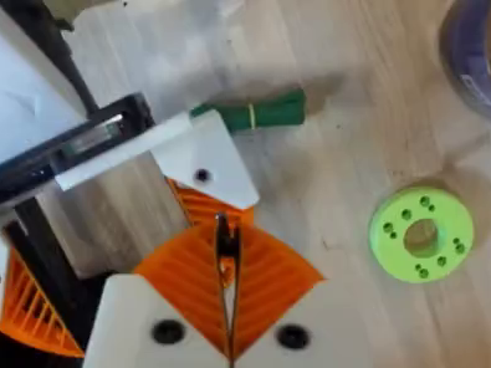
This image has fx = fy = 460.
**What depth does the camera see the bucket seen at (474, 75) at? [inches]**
12.9 in.

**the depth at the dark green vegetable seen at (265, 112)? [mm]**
374 mm.

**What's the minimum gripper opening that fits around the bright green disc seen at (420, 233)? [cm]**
8.6 cm.

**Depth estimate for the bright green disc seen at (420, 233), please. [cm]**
42.1 cm.

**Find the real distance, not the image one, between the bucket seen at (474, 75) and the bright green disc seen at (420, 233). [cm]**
14.9 cm.

